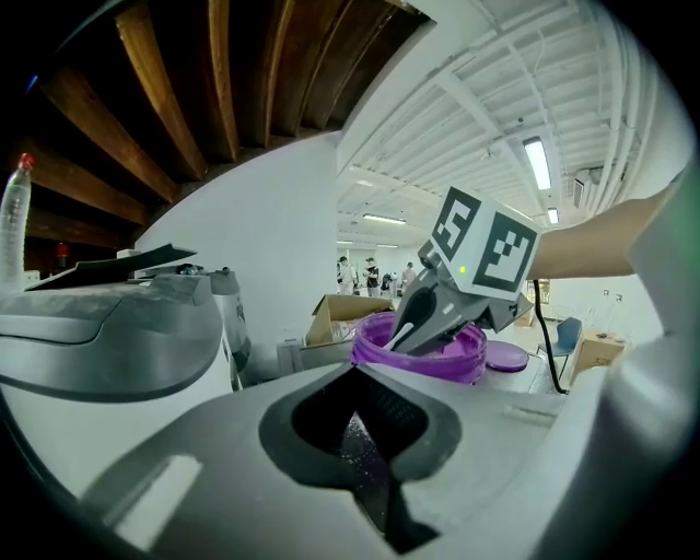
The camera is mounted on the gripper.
Prompt: Camera distance of the surface at <218, 203>? Measure in centimetres. Round it. Write numbers in words.
Response: ninety-four centimetres

Prompt: In this image, which is closer: the surface at <335, 261> or the surface at <407, 365>?
Response: the surface at <407, 365>

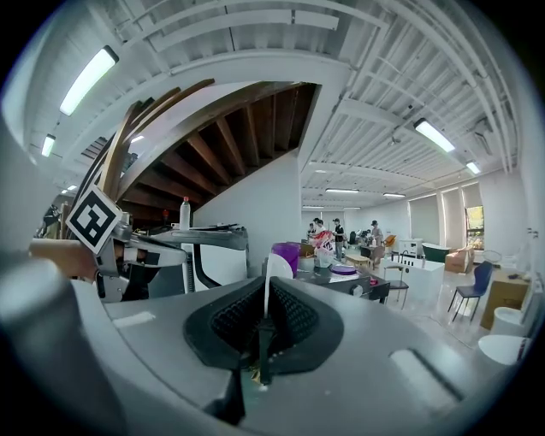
Prompt: Camera distance of the surface at <273, 150>? Measure in centimetres. Round it. Write numbers in words.
Response: one hundred seventy-five centimetres

Prompt: In this image, which is closer: the surface at <215, 279> or the surface at <233, 176>?
Response: the surface at <215, 279>

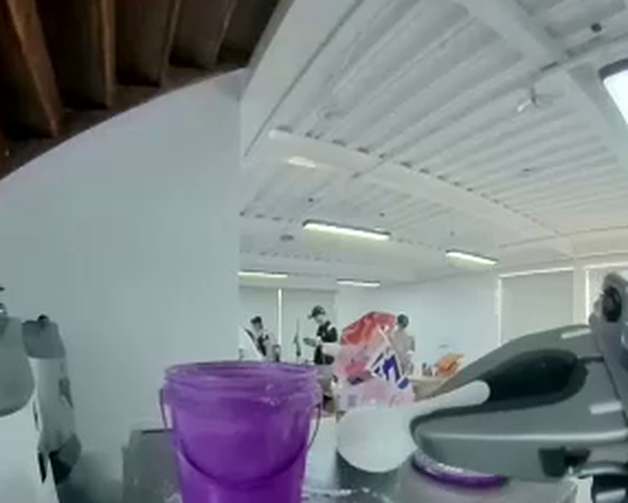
Prompt: Camera distance of the surface at <58, 339>? Measure in centimetres. Round it. Write numbers in words.
Response: ninety centimetres

Prompt: In this image, which is closer: the surface at <178, 222> or the surface at <431, 313>?
Response: the surface at <178, 222>

